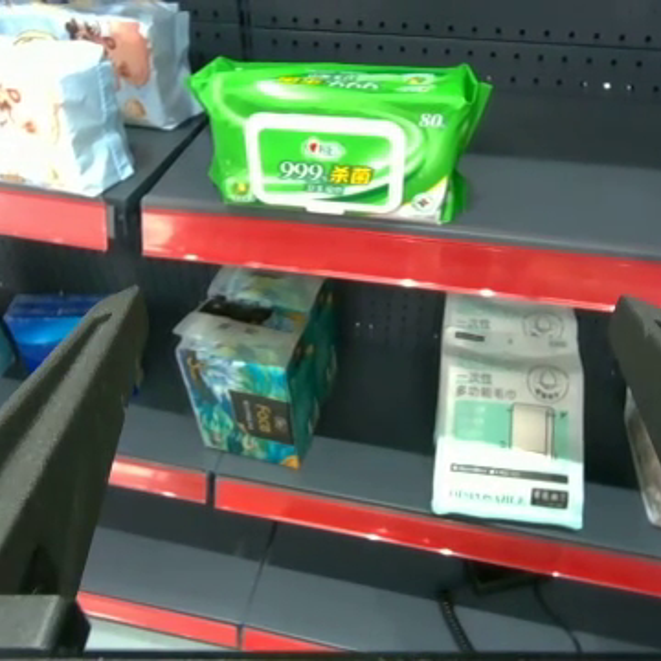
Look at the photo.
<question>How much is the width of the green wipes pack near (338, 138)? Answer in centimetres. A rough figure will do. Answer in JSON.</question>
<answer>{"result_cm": 11}</answer>
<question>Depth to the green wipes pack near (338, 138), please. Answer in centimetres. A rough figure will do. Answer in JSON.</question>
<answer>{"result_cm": 42}</answer>
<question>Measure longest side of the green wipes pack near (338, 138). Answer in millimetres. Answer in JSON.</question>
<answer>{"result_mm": 181}</answer>
